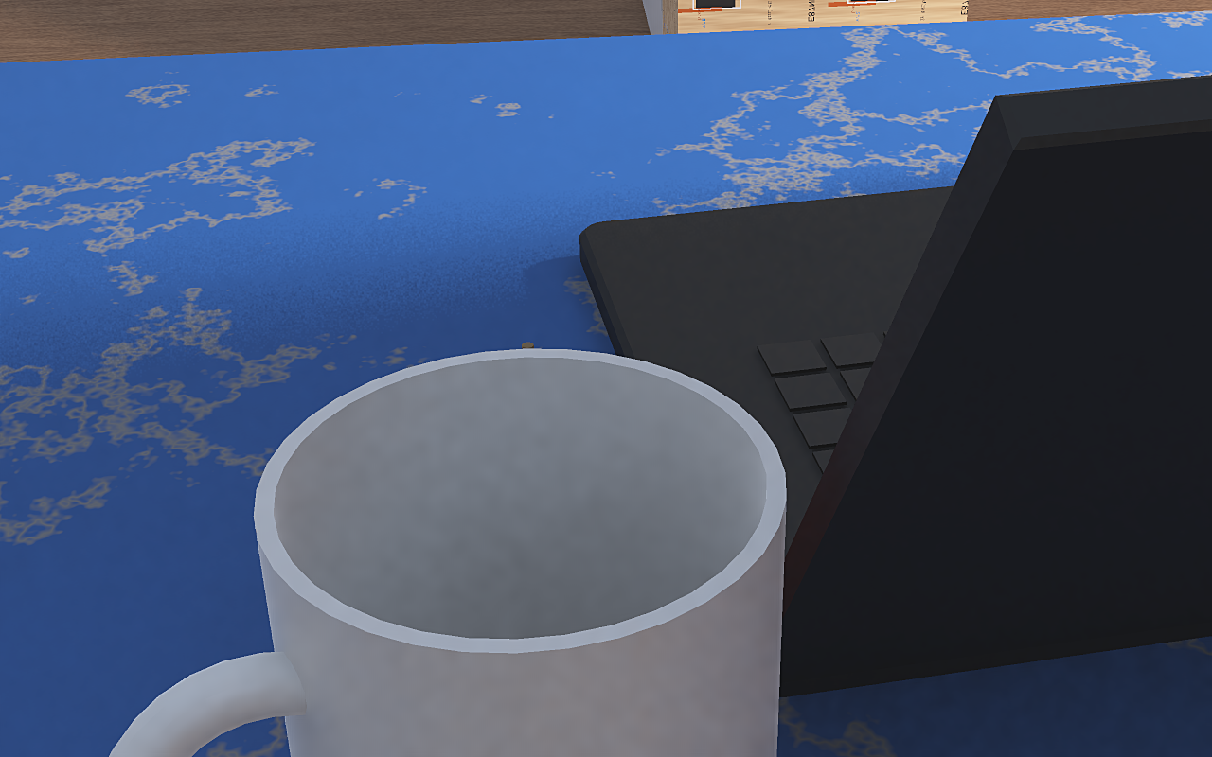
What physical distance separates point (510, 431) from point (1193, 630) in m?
0.186

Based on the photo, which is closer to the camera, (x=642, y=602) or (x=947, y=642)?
(x=642, y=602)

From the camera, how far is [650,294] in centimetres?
53.6

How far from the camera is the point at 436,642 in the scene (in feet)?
0.789

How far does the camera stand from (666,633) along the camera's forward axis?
0.244m

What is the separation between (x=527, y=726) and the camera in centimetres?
24.5

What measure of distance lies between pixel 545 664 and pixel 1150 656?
215 mm

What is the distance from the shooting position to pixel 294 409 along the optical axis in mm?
506

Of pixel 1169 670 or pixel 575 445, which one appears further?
pixel 1169 670

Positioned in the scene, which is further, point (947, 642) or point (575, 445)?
point (947, 642)

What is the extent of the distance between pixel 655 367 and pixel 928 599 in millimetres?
90

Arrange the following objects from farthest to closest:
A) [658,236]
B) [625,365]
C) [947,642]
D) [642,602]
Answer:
[658,236] > [947,642] > [642,602] > [625,365]

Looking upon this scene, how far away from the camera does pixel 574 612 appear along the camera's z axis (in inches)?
13.18

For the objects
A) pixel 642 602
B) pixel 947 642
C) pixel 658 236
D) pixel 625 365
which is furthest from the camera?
pixel 658 236

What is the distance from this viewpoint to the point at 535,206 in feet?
2.031

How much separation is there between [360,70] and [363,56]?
1.7 cm

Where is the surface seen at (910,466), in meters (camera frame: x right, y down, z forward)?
(0.050, 0.015, 0.289)

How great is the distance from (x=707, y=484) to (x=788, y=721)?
10.7 centimetres

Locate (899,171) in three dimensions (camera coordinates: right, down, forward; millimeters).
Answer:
(107, -75, 637)

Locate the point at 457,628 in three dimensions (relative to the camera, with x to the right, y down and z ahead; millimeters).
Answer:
(-28, 48, 333)

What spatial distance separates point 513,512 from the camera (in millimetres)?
323

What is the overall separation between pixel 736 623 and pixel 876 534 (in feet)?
0.220

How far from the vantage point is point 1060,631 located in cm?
39.1
